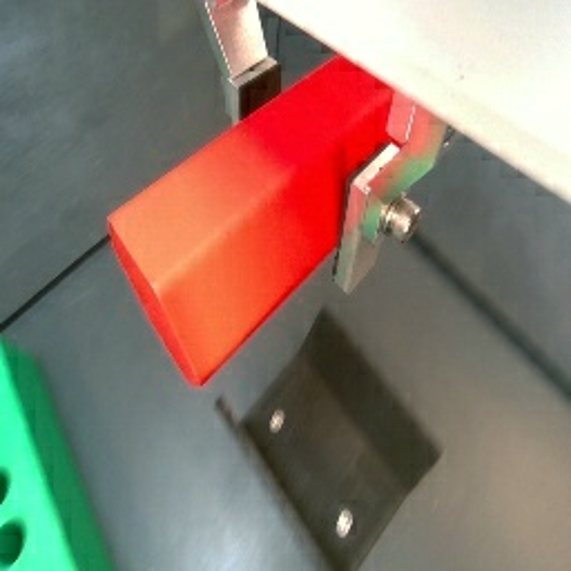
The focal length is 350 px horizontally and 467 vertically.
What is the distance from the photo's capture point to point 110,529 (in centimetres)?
27.2

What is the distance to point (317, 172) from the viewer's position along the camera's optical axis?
118mm

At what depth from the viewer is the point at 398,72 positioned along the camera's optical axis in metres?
0.074

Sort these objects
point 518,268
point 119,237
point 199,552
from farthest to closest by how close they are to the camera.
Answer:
point 518,268 → point 199,552 → point 119,237

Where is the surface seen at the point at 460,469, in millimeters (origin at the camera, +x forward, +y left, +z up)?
(273, -144, -108)

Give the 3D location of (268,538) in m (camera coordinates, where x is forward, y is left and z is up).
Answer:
(0.264, 0.008, -0.143)

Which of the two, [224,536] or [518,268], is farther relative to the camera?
[518,268]

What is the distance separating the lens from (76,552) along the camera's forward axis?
0.232 meters

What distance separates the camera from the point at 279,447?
28.1 centimetres

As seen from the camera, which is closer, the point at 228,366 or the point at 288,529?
the point at 288,529

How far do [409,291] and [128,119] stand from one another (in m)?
0.310

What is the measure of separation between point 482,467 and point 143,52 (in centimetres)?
42.2

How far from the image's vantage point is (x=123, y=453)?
11.50 inches

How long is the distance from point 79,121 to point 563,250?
0.441 m

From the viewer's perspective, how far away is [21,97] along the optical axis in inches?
12.43

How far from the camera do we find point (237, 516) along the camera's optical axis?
0.888 ft

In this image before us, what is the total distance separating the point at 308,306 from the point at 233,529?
15.5cm

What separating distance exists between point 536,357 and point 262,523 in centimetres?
25.5

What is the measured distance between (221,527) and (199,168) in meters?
0.230

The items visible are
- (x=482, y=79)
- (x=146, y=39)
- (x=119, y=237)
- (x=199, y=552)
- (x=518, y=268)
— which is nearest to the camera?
(x=482, y=79)

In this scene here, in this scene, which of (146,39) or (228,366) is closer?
(228,366)

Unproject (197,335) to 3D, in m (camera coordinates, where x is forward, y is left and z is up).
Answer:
(0.103, 0.024, -0.011)

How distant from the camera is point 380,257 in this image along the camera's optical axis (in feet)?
1.137
